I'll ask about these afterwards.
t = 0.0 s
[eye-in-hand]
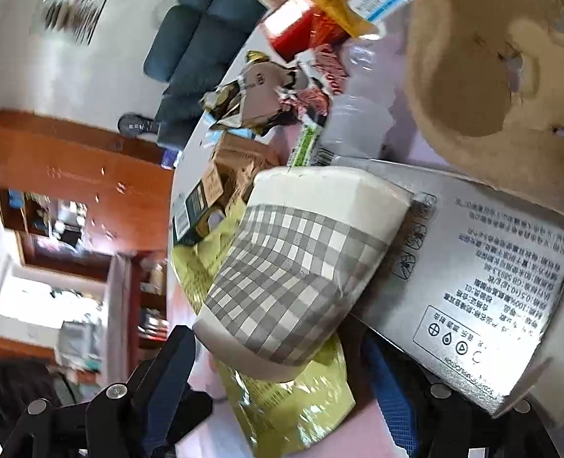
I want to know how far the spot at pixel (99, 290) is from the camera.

338.0 centimetres

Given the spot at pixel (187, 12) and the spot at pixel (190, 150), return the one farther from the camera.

the spot at pixel (187, 12)

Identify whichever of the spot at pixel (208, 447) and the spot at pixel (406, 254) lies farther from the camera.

the spot at pixel (208, 447)

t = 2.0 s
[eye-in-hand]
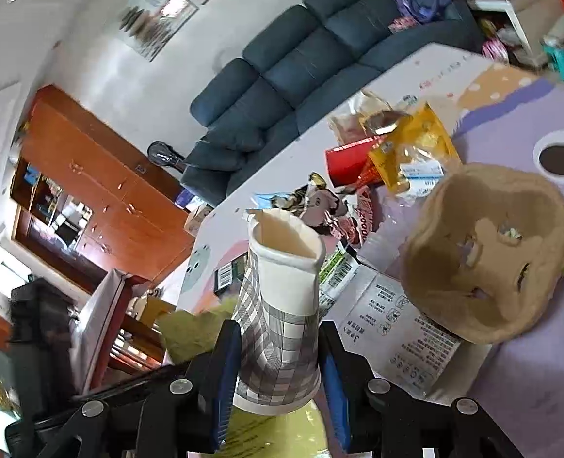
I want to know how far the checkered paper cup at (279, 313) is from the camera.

9.5 centimetres

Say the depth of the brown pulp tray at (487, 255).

15.5 centimetres

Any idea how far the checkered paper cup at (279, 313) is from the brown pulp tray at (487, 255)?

14.4 centimetres

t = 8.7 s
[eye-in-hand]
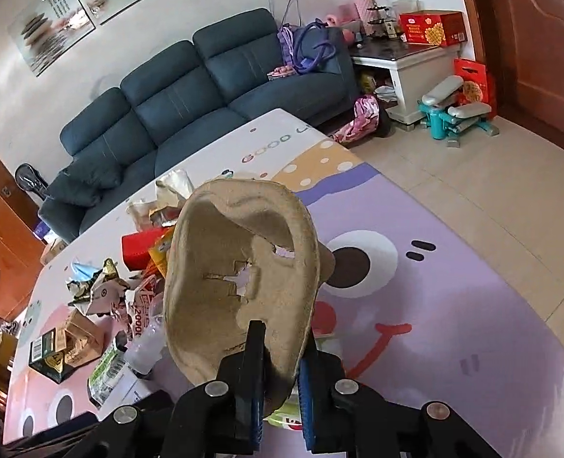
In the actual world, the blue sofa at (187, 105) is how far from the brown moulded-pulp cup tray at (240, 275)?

212.1 centimetres

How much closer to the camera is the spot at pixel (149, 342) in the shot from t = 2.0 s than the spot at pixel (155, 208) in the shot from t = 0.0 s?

134.3 centimetres

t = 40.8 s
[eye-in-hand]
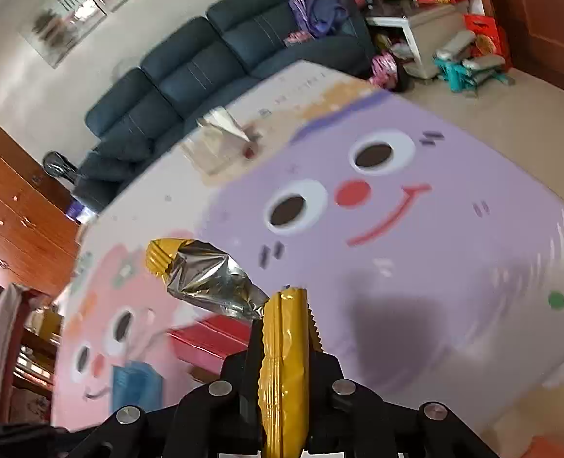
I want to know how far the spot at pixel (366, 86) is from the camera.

35.8 centimetres

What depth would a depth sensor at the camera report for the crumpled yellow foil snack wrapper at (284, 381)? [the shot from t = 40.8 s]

7.2 centimetres

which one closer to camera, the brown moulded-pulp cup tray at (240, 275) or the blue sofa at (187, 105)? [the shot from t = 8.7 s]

the brown moulded-pulp cup tray

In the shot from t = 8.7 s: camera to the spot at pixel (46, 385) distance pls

26.3 centimetres

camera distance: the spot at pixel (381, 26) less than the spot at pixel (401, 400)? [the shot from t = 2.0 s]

nope

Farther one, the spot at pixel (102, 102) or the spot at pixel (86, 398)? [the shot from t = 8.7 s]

the spot at pixel (102, 102)

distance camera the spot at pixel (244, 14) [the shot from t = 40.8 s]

181.9 centimetres

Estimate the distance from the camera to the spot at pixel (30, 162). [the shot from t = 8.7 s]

182.1 centimetres

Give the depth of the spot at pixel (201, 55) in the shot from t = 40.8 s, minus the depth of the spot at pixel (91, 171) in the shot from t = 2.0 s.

-36.5 centimetres

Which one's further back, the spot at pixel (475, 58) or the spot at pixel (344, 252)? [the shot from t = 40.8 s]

the spot at pixel (475, 58)

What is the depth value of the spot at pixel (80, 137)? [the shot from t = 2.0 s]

205.0 centimetres

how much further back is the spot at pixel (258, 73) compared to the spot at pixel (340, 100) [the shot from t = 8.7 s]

28.8 centimetres

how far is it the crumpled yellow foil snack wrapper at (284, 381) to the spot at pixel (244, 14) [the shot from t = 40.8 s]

244.0 centimetres

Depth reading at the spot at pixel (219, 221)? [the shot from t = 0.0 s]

20.6 centimetres

